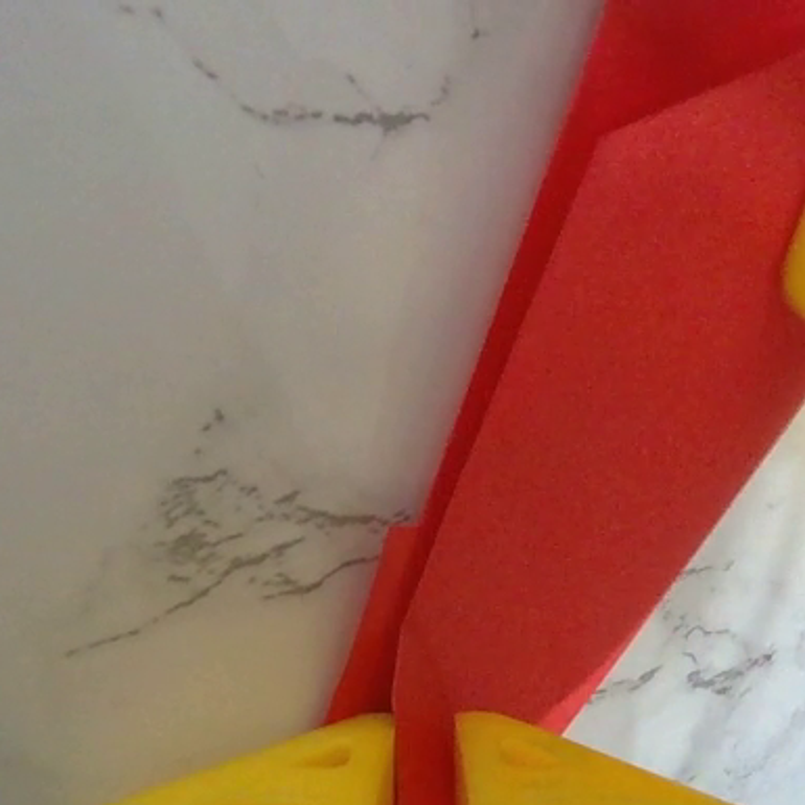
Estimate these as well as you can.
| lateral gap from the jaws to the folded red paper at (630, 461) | right: 2 centimeters |
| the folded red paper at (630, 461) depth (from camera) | 9 centimeters |
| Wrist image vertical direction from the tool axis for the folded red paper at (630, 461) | up |
